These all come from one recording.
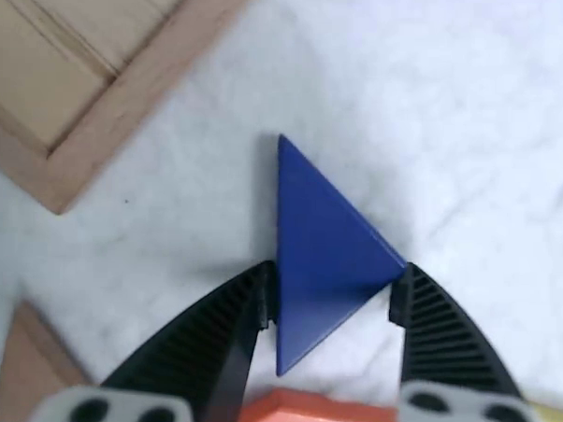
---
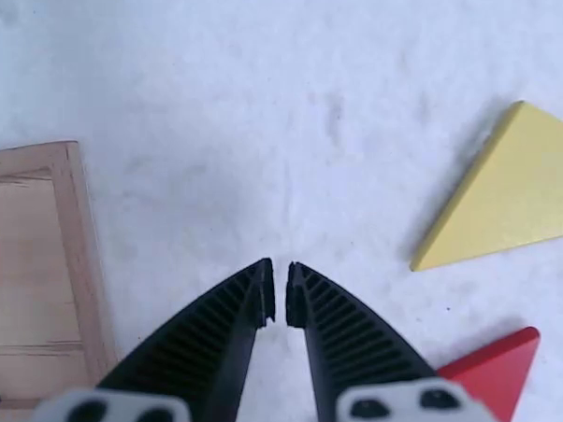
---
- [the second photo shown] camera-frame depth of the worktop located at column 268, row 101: 16 centimeters
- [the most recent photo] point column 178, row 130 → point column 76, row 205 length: 5 centimeters
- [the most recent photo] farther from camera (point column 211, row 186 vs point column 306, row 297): Point column 211, row 186
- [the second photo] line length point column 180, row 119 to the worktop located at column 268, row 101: 4 centimeters
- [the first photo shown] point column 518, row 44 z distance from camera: 10 centimeters
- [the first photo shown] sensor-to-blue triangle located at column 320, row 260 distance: 11 centimeters
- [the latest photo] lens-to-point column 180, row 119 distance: 16 centimeters
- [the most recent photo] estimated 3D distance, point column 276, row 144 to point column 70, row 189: 8 centimeters
